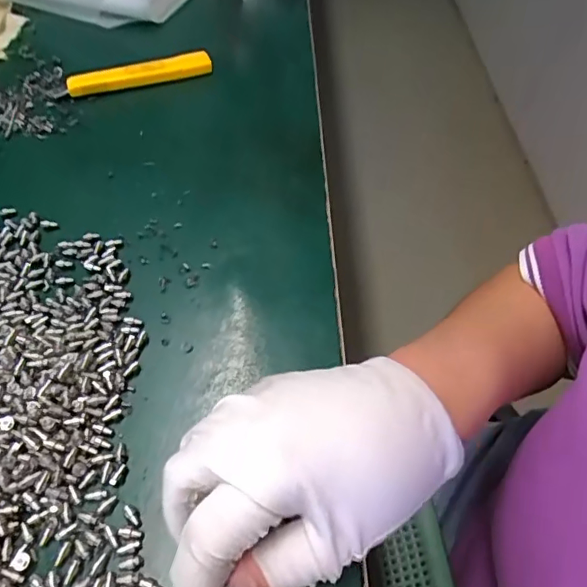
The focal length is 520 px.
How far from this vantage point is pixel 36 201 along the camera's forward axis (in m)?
0.342

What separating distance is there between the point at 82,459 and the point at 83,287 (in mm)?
104

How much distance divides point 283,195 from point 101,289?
13.3 centimetres

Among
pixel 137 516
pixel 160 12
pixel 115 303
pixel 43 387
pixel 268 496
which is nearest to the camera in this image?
pixel 268 496

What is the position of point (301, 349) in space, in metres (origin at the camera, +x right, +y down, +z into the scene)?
(0.005, 0.030, 0.283)

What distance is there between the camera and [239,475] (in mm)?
188

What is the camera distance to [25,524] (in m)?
0.228

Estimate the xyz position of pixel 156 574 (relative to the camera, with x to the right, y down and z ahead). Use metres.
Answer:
(-0.059, 0.121, 0.223)

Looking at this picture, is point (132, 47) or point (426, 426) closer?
point (426, 426)

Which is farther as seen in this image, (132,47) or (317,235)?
(132,47)

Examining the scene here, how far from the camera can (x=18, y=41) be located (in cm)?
46.3

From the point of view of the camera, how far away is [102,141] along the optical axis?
383 millimetres

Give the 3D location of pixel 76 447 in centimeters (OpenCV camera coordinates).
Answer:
(-10.3, 7.3, 24.4)

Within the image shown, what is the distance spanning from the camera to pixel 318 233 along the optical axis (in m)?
0.332

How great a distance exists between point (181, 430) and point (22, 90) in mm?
323

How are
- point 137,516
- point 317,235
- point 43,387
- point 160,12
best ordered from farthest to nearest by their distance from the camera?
point 160,12 > point 317,235 > point 43,387 > point 137,516

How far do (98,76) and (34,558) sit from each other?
34.3cm

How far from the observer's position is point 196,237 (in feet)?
1.079

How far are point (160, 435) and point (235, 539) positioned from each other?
0.089m

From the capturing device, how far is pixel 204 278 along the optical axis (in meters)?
0.310

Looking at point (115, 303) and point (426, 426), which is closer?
point (426, 426)

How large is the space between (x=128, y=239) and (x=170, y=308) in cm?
6.2

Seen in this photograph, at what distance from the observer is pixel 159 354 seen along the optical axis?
0.280 metres
